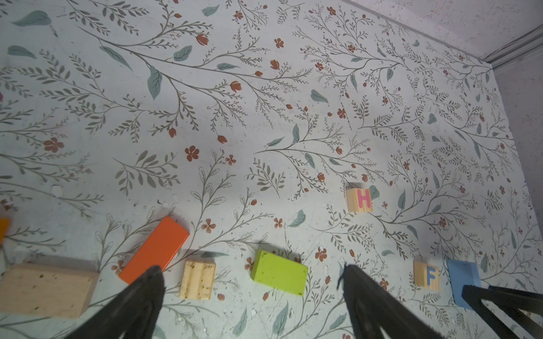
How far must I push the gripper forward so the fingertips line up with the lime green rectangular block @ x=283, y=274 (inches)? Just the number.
3.0
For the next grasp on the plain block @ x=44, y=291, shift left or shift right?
left
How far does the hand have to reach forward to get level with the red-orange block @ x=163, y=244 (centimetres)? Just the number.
7.2
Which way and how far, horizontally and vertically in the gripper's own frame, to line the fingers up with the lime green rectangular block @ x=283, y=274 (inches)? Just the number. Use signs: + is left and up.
-1.2, -4.1
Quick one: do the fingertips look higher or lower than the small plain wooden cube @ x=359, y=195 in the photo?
Lower.
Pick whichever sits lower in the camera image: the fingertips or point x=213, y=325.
Point x=213, y=325.
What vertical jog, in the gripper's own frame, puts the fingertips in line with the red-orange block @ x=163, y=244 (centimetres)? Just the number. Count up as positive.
-5.5
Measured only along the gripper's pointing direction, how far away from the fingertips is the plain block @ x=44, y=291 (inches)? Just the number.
1.4
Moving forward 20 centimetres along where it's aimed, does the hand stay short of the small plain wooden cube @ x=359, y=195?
No.
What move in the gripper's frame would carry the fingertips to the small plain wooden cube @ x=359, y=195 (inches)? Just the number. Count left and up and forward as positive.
-5.7, -2.5, +6.1
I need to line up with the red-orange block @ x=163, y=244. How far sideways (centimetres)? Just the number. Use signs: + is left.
+8.7
